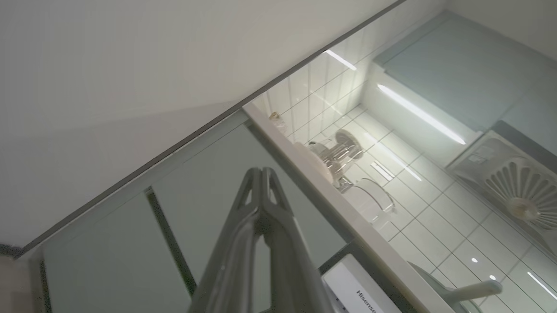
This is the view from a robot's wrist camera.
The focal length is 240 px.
[request] What is the direct line distance between pixel (x=394, y=131) and pixel (x=131, y=258) in mm? Digits only.
[reply] 1321
[request] Pixel (x=228, y=98) vs pixel (x=394, y=131): is the first one farther from the camera? Reply YES or NO.
[reply] NO.
[request] What depth would a depth sensor at the camera report for pixel (x=165, y=140) in mm? Digits only.
[reply] 734
[request] Measure the straight-line distance from pixel (x=165, y=140) to pixel (x=340, y=249). Measure in mm. Digits only.
[reply] 598
[request] From this vantage point, how far off is pixel (x=131, y=258) in mm? Digits only.
[reply] 651
[request] Answer this for the image: pixel (x=221, y=136) closer to the camera than pixel (x=340, y=249)? Reply YES or NO.
[reply] NO.
[request] Give me the range from the camera to pixel (x=119, y=269). Measure in mm. Digits only.
[reply] 641
